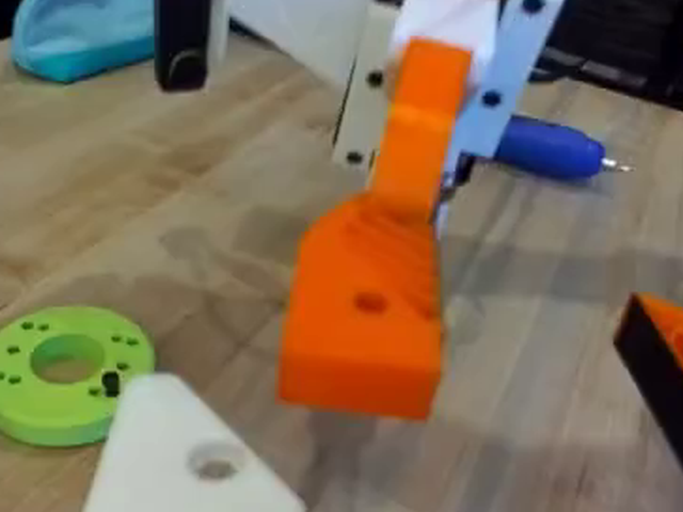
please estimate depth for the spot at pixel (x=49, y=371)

~35.7 cm.

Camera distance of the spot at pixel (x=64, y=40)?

~64.5 cm.

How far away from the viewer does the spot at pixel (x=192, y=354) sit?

~39.1 cm.

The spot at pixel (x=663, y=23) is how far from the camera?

~157.3 cm.

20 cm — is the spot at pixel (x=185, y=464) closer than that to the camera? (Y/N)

Y.

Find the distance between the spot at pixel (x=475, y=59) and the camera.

~21.7 cm.

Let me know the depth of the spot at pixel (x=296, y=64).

~79.0 cm.

